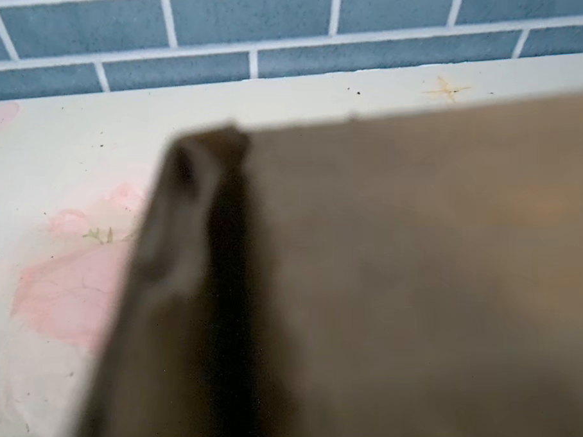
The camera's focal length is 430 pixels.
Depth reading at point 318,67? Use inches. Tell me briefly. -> The distance from the camera to point 318,67 is 15.6 inches.
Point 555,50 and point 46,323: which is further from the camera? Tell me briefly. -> Of point 555,50 and point 46,323, the one with the larger depth is point 555,50.
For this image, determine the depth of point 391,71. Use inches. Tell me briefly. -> The distance between the lens and point 391,71 is 14.3 inches.
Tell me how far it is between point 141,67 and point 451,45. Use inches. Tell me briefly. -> The distance of point 141,67 from point 451,45 is about 10.0 inches.
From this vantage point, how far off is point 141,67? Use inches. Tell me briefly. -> Relative to the camera, point 141,67 sits at a depth of 14.9 inches.
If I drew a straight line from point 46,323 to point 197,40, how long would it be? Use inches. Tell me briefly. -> Taking depth into account, point 46,323 and point 197,40 are 9.8 inches apart.
